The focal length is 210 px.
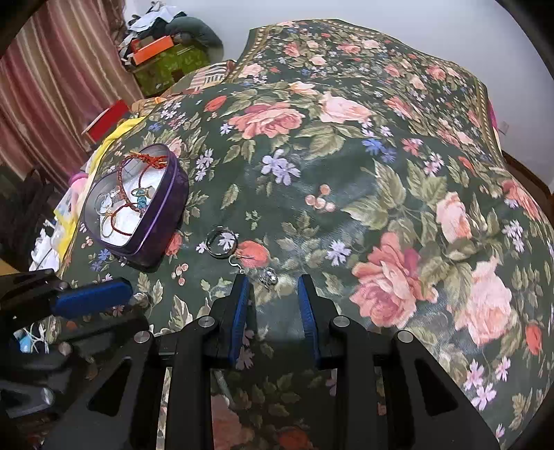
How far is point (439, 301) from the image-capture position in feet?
0.29

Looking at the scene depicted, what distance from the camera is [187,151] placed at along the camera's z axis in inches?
7.39

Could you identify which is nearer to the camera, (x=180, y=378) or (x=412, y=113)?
(x=180, y=378)

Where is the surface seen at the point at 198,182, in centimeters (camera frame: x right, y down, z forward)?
(-6.0, -3.9, 17.0)

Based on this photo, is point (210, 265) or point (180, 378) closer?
point (180, 378)

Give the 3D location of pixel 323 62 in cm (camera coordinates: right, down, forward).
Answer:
(13.5, -41.6, 40.2)

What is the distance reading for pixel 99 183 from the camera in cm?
15.1

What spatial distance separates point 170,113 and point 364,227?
275mm

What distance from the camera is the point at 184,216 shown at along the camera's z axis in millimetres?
159

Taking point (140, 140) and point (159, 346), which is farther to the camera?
point (140, 140)

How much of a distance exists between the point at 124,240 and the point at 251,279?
0.09 meters

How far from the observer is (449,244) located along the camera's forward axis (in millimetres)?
104

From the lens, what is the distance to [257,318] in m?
0.12

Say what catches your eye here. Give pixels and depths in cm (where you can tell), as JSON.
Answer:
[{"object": "small earring hook", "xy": [235, 260], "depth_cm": 13.8}, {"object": "purple heart-shaped tin", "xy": [163, 211], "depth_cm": 13.3}, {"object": "loose silver ring", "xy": [222, 242]}, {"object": "floral bedspread", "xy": [346, 156], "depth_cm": 13.3}, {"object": "striped curtain", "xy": [52, 87]}, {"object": "silver charm", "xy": [269, 277], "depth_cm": 12.9}]

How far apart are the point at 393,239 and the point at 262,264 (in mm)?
85

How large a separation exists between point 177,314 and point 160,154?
129 mm

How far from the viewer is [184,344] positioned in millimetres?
63

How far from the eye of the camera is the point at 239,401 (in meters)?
0.09
